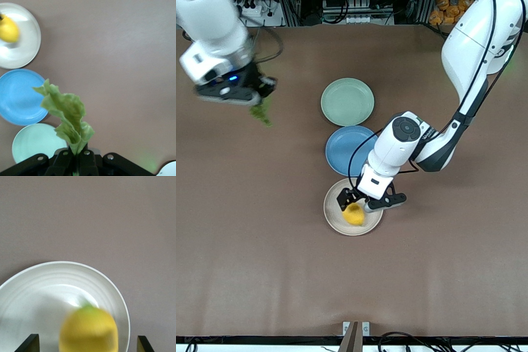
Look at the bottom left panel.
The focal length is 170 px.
the lemon at 88,342 depth estimate:
6.7 inches
